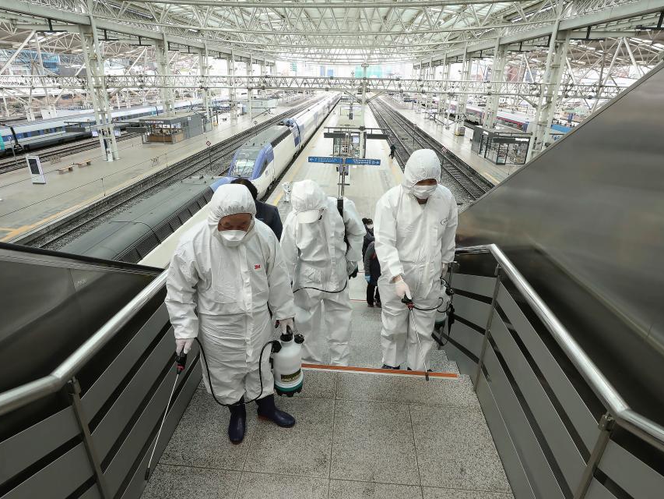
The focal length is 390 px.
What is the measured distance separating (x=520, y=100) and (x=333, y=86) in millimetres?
30259

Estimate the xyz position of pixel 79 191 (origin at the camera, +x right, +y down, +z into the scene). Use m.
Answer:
(-8.42, -1.93, 12.78)

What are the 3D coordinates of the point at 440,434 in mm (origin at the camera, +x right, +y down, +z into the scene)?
(670, 1145, 2390)

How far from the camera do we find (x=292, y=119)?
20411mm

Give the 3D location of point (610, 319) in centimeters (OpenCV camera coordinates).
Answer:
(116, 29, 161)

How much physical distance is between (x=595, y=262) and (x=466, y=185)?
14710mm

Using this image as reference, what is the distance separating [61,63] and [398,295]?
40.3 meters

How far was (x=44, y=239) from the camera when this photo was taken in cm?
976

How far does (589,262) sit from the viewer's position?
5.97 ft

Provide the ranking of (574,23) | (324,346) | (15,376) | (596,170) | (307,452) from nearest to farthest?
(15,376) → (596,170) → (307,452) → (324,346) → (574,23)

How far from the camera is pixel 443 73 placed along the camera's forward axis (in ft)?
103

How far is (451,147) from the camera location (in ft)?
74.6

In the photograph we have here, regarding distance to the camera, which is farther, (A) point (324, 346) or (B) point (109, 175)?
(B) point (109, 175)

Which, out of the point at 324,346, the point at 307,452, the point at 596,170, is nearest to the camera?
the point at 596,170

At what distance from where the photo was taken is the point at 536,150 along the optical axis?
15.9 m

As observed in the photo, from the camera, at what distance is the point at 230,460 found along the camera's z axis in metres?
2.22

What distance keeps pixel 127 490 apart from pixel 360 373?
5.30ft

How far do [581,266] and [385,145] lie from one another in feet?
72.8

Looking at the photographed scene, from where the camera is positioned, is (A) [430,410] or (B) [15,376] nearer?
(B) [15,376]

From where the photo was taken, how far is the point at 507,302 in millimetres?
2326

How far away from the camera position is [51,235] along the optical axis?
10111 millimetres

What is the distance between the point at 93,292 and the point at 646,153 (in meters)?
2.45
